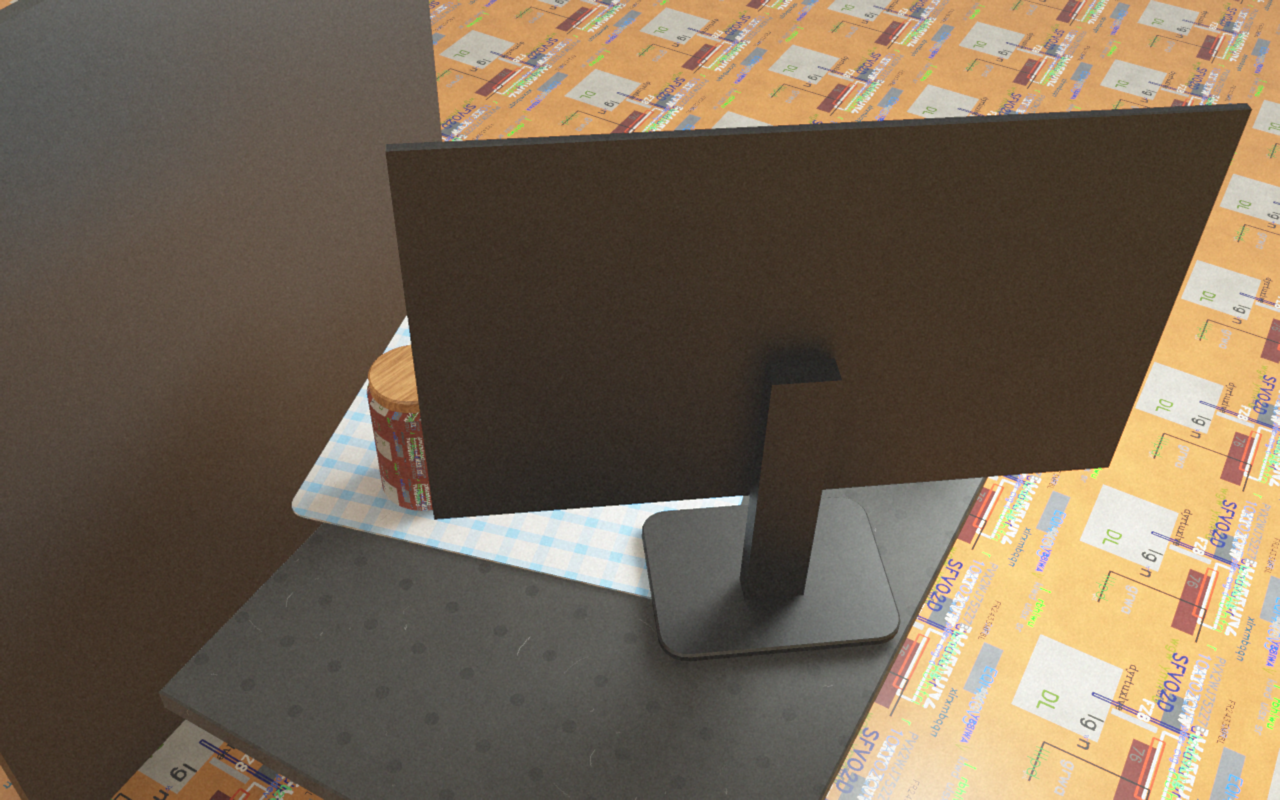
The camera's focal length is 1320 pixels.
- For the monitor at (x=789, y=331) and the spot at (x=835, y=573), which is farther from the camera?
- The spot at (x=835, y=573).
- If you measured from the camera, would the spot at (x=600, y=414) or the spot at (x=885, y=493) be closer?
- The spot at (x=600, y=414).
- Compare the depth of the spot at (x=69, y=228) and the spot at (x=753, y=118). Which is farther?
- The spot at (x=753, y=118).
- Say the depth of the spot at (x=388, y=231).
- Approx. 6.0 feet.
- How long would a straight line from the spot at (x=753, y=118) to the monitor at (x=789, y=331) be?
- Approx. 6.6 feet.
